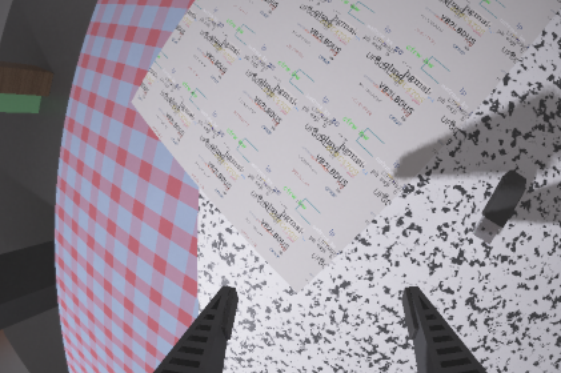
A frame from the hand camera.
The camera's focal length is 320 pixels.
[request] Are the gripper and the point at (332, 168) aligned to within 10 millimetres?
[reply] No
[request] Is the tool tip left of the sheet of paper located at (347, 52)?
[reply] Yes
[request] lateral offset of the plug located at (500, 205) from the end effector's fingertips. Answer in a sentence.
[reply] The TCP must translate sideways to align with the plug located at (500, 205), by 98 millimetres right.
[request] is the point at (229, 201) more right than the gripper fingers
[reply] No
